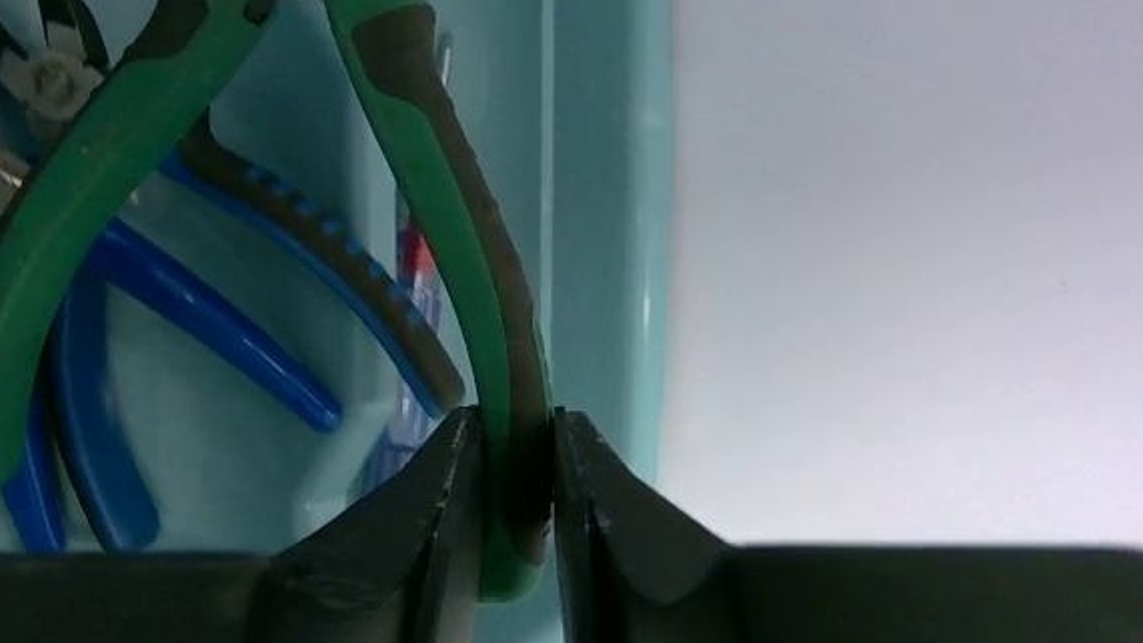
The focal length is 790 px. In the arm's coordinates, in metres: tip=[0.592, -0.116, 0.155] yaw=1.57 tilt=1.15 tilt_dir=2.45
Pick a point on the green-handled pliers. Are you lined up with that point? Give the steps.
Green-handled pliers: at (407, 97)
Spot straight below the gripper: (169, 374)
Gap right in the picture ≈ -0.031 m, ignoring height (the point only appears right of the landing spot because of the viewpoint)
Gap up in the picture ≈ 0.056 m
Picture right, in the arm's axes = (cos(yaw), sin(yaw)) = (cos(1.57), sin(1.57)) = (0.001, 1.000)
Picture up, in the arm's axes = (-sin(yaw), cos(yaw)) = (-1.000, 0.001)
Move = gap right * picture right + gap up * picture up = -0.031 * (0.001, 1.000) + 0.056 * (-1.000, 0.001) = (-0.056, -0.031) m
New position = tip + move = (0.592, -0.116) + (-0.056, -0.031) = (0.536, -0.147) m
Length of the move = sqrt((-0.056)^2 + (-0.031)^2) = 0.064 m
Lined up (within 0.02 m)? 0.064 >= 0.02, so no
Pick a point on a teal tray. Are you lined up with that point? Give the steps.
Teal tray: at (595, 139)
Spot straight below the gripper: (169, 374)
Gap right in the picture ≈ 0.141 m
Gap up in the picture ≈ 0.076 m
Picture right, in the arm's axes = (cos(yaw), sin(yaw)) = (cos(1.57), sin(1.57)) = (0.001, 1.000)
Picture up, in the arm's axes = (-sin(yaw), cos(yaw)) = (-1.000, 0.001)
Move = gap right * picture right + gap up * picture up = 0.141 * (0.001, 1.000) + 0.076 * (-1.000, 0.001) = (-0.076, 0.141) m
New position = tip + move = (0.592, -0.116) + (-0.076, 0.141) = (0.516, 0.025) m
Length of the move = sqrt((-0.076)^2 + 0.141^2) = 0.160 m
Lined up (within 0.02 m)? 0.160 >= 0.02, so no
